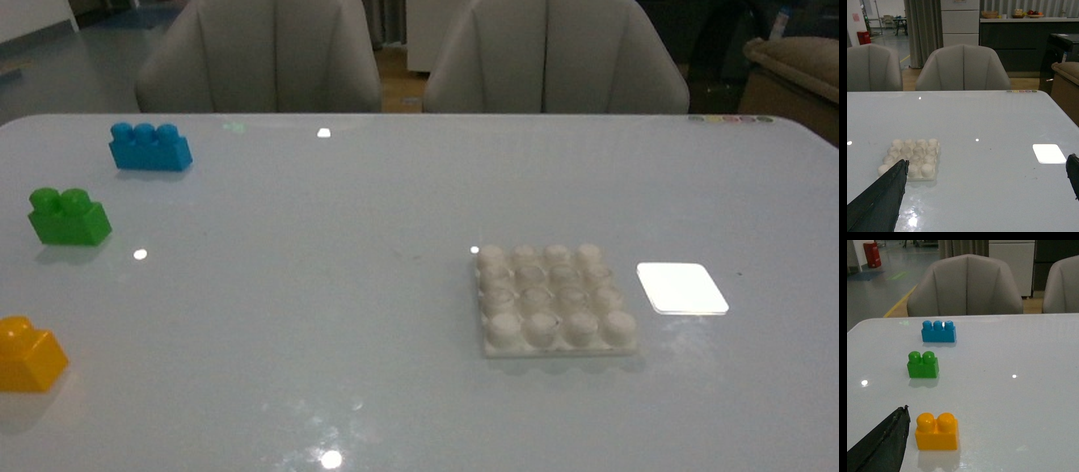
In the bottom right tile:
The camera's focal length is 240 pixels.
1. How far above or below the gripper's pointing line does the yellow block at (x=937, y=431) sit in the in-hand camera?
Down 217 millimetres.
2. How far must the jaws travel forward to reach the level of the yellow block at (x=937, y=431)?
179 millimetres.
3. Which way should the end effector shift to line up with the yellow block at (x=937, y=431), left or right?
Left.
